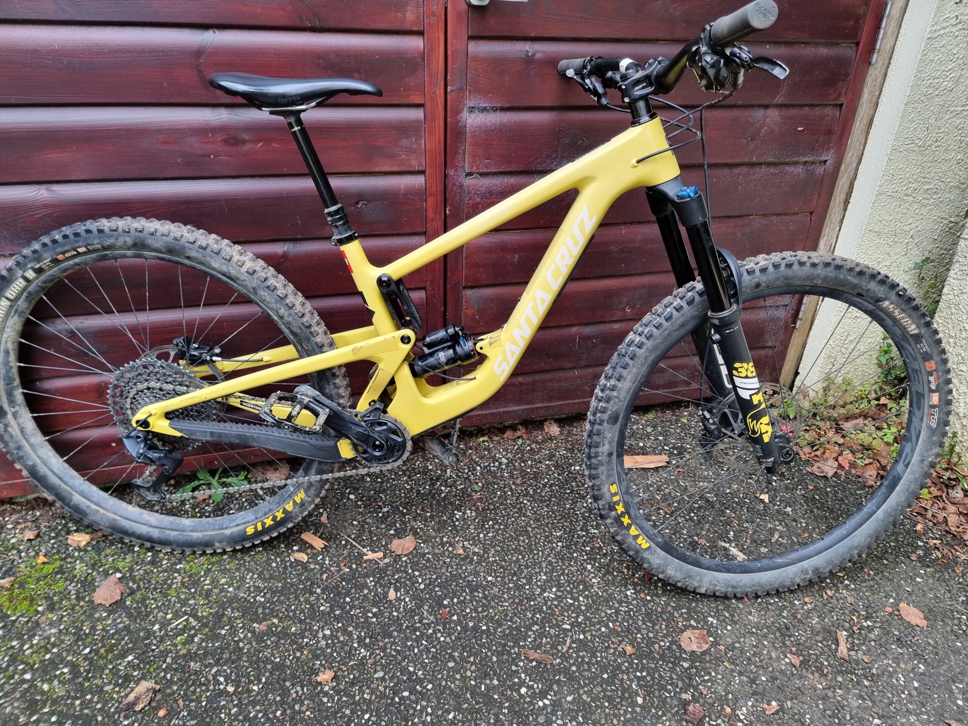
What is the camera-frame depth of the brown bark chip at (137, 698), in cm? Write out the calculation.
Edge pixels: (149, 682), (123, 712)
Physical size parallel to the image plane ≈ 7.0 cm
Apparent size = √((149 − 123)² + (712 − 682)²) = 40 px
Focal length ≈ 670 px
Distance from the camera = focal length × physical size ÷ apparent size = 670 × 7.0 ÷ 40 = 117.2 cm
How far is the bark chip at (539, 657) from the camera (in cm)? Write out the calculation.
Edge pixels: (521, 652), (553, 661)
Physical size parallel to the image plane ≈ 6.5 cm
Apparent size = √((553 − 521)² + (661 − 652)²) = 33 px
Distance from the camera = focal length × physical size ÷ apparent size = 670 × 6.5 ÷ 33 = 132.0 cm
